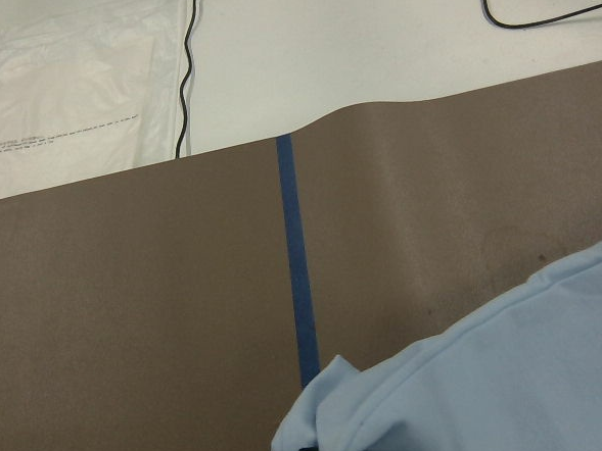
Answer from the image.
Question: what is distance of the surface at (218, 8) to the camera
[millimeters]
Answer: About 574mm.

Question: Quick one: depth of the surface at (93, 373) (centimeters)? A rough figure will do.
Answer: Maybe 26cm.

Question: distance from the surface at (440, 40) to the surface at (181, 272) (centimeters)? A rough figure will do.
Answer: Best guess: 36cm.

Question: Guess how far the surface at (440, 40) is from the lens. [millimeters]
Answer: It's 478mm away.

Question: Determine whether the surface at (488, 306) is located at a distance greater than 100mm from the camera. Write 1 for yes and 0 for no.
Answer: 1

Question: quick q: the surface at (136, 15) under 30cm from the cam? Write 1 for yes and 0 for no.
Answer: 0

